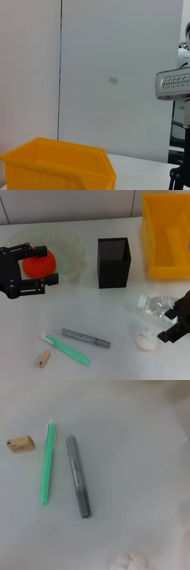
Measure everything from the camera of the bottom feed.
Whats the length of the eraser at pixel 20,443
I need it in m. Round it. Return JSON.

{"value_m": 0.04}

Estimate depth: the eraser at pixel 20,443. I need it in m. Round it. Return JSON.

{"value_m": 0.34}

